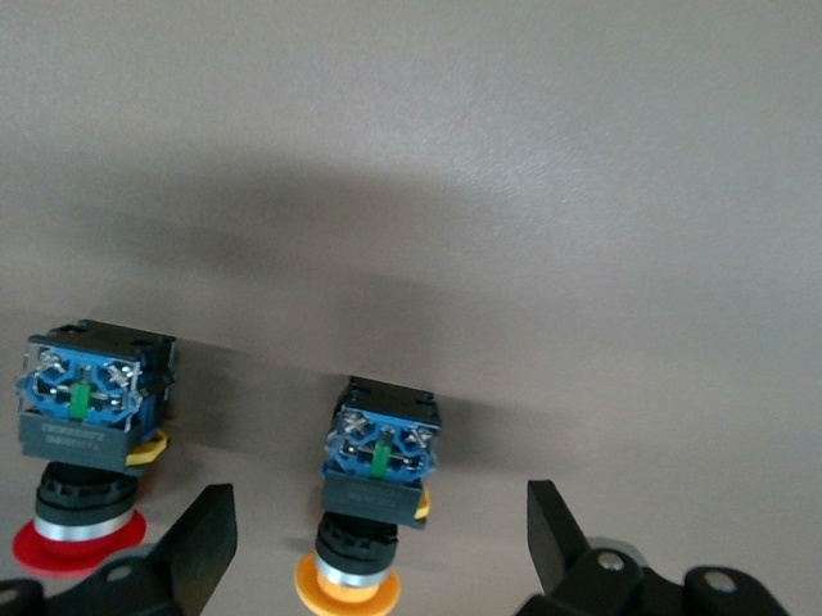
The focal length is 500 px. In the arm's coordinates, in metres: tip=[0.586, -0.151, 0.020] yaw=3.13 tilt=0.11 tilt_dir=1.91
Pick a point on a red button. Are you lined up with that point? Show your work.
Red button: pixel (77, 494)
Going straight down, the gripper lands at: (381, 483)
Gap right in the picture: about -0.101 m
Gap up in the picture: about 0.000 m
Picture right, in the arm's axes = (cos(yaw), sin(yaw)) = (cos(3.13), sin(3.13)) = (-1.000, 0.012)
Picture up, in the arm's axes = (-sin(yaw), cos(yaw)) = (-0.012, -1.000)
Move = gap right * picture right + gap up * picture up = -0.101 * (-1.000, 0.012) + 0.000 * (-0.012, -1.000) = (0.101, -0.001) m
Target = tip + move = (0.586, -0.151) + (0.101, -0.001) = (0.687, -0.152) m
Distance to move = sqrt(0.101^2 + (-0.001)^2) = 0.101 m
Lined up (within 0.02 m)? 0.101 >= 0.02, so no
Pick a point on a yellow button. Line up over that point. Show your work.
Yellow button: pixel (373, 494)
Going straight down, the gripper lands at: (381, 483)
Gap right in the picture: about -0.003 m
Gap up in the picture: about -0.004 m
Picture right, in the arm's axes = (cos(yaw), sin(yaw)) = (cos(3.13), sin(3.13)) = (-1.000, 0.012)
Picture up, in the arm's axes = (-sin(yaw), cos(yaw)) = (-0.012, -1.000)
Move = gap right * picture right + gap up * picture up = -0.003 * (-1.000, 0.012) + (-0.004) * (-0.012, -1.000) = (0.003, 0.004) m
Target = tip + move = (0.586, -0.151) + (0.003, 0.004) = (0.589, -0.147) m
Distance to move = sqrt(0.003^2 + 0.004^2) = 0.005 m
Already lined up (within 0.02 m)? 0.005 < 0.02, so yes
